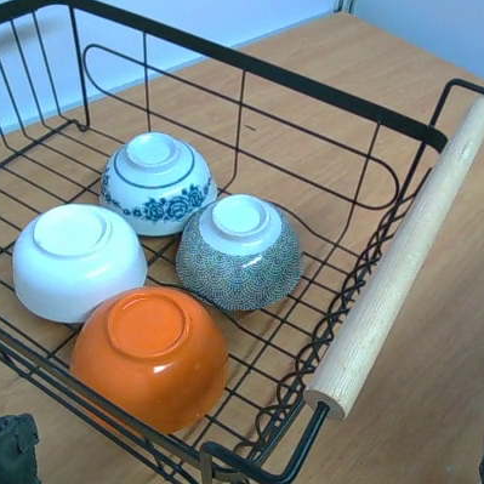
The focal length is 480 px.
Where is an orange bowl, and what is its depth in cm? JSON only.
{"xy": [152, 357], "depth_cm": 31.3}
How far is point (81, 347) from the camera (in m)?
0.33
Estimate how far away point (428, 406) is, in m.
0.39
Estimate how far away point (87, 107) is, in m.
0.58
